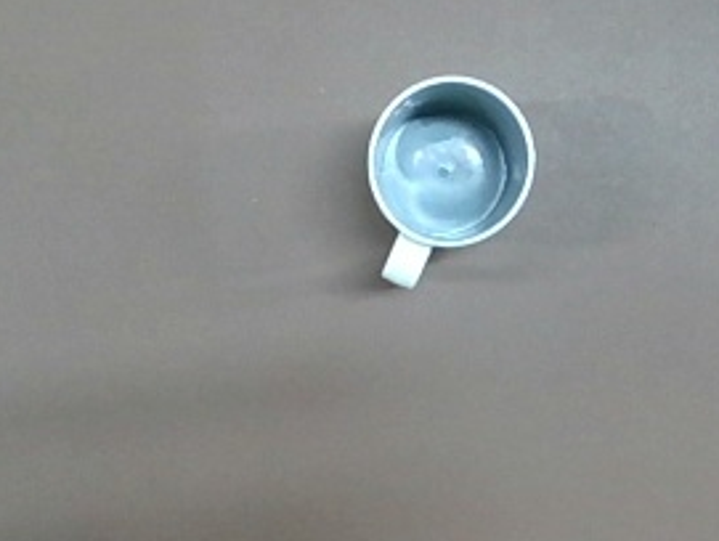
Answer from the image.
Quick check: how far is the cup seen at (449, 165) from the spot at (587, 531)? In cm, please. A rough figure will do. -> The distance is about 23 cm.
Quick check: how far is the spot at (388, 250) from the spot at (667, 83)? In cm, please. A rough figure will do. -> The distance is about 19 cm.
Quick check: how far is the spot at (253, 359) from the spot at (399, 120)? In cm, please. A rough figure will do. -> The distance is about 16 cm.
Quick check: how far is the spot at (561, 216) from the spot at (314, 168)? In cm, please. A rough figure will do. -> The distance is about 15 cm.
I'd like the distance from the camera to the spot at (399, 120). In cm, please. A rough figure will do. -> I'd estimate 57 cm.
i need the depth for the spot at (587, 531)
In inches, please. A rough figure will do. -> Roughly 24 in from the viewpoint.
